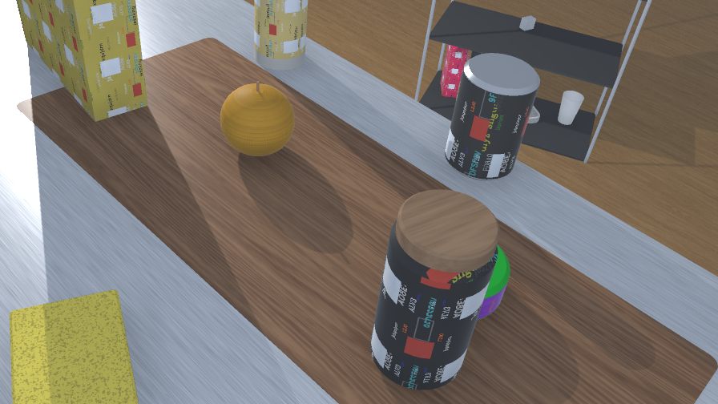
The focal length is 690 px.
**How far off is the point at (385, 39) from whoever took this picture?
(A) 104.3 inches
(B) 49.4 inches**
(A)

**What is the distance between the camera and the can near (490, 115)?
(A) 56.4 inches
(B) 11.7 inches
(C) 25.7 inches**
(C)

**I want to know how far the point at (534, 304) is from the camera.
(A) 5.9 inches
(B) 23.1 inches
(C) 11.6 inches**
(B)

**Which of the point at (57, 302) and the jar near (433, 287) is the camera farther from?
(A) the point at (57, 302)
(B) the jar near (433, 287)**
(A)

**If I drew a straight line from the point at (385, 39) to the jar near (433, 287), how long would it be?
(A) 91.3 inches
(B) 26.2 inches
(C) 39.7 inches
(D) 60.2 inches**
(A)

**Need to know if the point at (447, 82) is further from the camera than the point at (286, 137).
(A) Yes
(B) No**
(A)

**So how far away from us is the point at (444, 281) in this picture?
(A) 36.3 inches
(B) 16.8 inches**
(B)

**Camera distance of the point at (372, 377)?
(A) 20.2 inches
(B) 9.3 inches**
(A)

